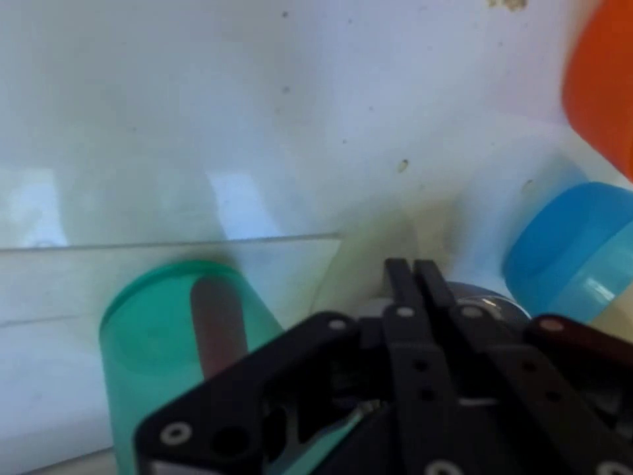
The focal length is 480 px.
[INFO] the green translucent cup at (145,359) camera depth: 17 cm
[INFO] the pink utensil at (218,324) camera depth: 18 cm
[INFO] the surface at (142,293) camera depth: 18 cm
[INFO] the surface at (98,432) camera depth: 23 cm
